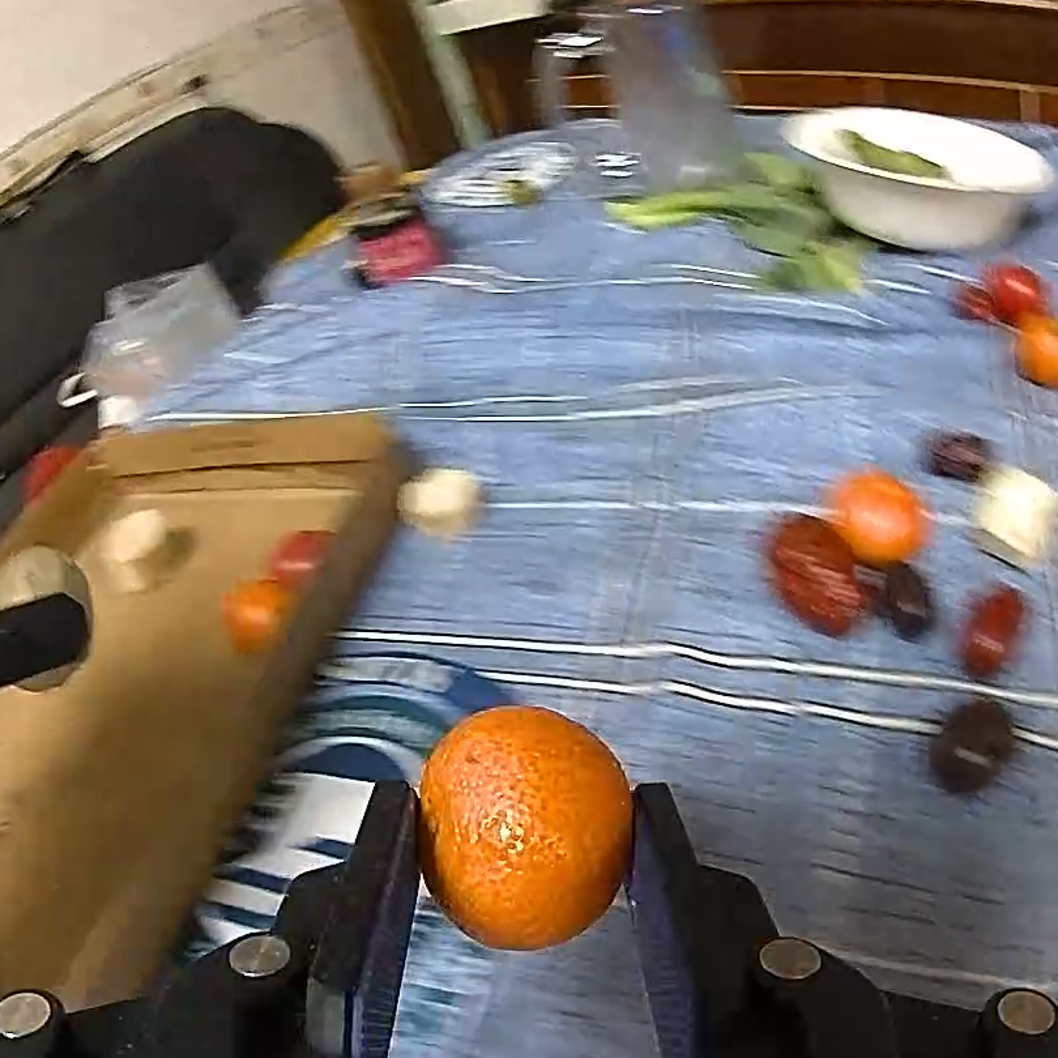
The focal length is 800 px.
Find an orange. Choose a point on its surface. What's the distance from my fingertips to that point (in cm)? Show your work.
Where the fingertips would meet: at (519, 815), depth: about 12.9 cm
Orange: at (527, 827), depth: about 10.5 cm
Ahead = object depth - fingertip depth = 10.5 - 12.9 = -2.4 cm
Right of the fingertips: about 0.1 cm
Down from the fingertips: about -0.5 cm
Straight-line distance = sqrt(ahead^2 + right^2 + down^2) = sqrt((-2.4)^2 + 0.1^2 + (-0.5)^2) = 2.5 cm
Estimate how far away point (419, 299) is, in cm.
46.5
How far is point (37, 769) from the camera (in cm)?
28.8
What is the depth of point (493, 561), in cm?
30.4
